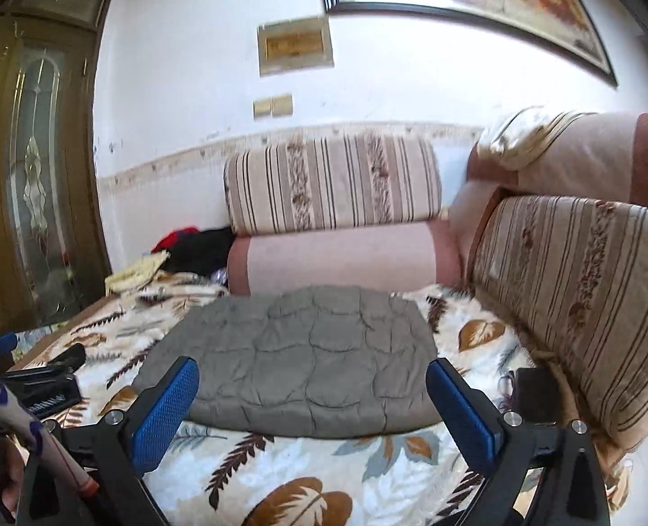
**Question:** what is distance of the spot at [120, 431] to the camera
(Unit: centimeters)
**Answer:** 5.5 cm

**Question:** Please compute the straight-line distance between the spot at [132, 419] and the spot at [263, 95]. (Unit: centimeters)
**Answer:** 124.7 cm

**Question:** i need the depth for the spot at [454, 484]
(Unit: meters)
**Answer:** 0.226 m

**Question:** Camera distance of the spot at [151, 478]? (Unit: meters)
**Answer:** 0.248 m

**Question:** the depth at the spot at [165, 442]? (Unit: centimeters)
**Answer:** 7.1 cm

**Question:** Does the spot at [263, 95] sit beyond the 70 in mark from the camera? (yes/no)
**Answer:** no

